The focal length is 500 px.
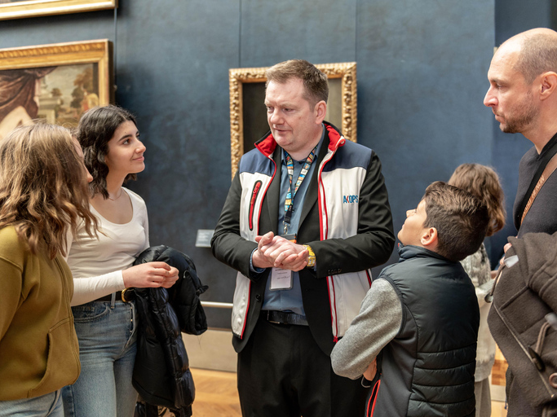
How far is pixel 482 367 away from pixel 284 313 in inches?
55.6

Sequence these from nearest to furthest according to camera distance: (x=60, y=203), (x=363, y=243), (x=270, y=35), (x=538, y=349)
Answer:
(x=538, y=349) < (x=60, y=203) < (x=363, y=243) < (x=270, y=35)

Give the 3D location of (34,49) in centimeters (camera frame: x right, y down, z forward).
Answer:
(-249, -163, 511)

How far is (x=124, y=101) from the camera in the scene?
5.16 metres

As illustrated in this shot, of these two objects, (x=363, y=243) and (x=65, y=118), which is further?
(x=65, y=118)

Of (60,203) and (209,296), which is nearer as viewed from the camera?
(60,203)

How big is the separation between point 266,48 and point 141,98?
141 centimetres

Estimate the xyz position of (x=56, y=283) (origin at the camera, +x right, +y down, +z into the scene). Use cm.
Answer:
(-79, 27, 178)

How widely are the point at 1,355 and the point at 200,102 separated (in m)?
3.68

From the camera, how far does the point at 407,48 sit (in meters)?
4.37

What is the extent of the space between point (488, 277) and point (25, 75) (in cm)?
484

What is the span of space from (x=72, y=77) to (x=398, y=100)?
3262mm

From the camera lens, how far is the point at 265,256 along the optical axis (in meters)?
2.24

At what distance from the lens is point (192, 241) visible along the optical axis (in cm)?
510

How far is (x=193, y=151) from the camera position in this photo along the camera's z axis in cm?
504

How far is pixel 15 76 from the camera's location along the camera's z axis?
5.25 meters

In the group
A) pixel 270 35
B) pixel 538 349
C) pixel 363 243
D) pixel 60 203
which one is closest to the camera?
pixel 538 349

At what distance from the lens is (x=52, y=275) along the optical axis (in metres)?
1.77

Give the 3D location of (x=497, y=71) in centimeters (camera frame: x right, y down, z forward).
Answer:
(86, -54, 193)

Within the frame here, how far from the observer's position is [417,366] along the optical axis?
5.94 ft

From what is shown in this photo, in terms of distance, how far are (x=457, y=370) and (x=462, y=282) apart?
0.34 meters

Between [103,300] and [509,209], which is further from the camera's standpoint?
[509,209]

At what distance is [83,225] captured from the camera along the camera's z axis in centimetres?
238
